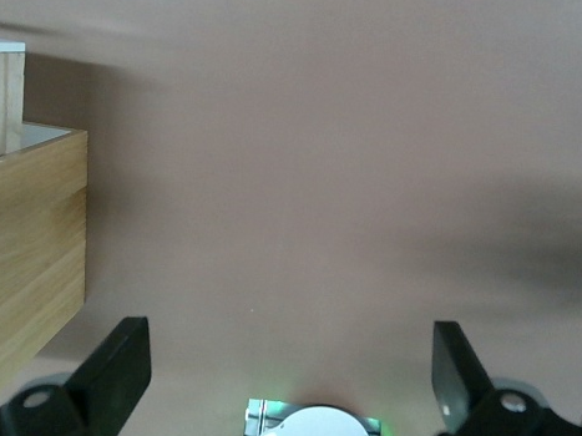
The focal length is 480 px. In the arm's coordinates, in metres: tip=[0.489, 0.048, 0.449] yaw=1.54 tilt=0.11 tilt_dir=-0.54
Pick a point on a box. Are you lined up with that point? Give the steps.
Box: pixel (4, 216)
Going straight down, the gripper lands at: (334, 126)
Gap right in the picture ~ -0.326 m
Gap up in the picture ~ -0.064 m
Picture right, in the arm's axes = (cos(yaw), sin(yaw)) = (cos(1.54), sin(1.54)) = (0.031, 1.000)
Picture up, in the arm's axes = (-sin(yaw), cos(yaw)) = (-1.000, 0.031)
Move = gap right * picture right + gap up * picture up = -0.326 * (0.031, 1.000) + (-0.064) * (-1.000, 0.031) = (0.054, -0.328) m
Goal = tip + move = (0.489, 0.048) + (0.054, -0.328) = (0.543, -0.280) m
Length of the move = sqrt(0.054**2 + (-0.328)**2) = 0.332 m
Lined up (within 0.02 m)? 0.332 >= 0.02, so no
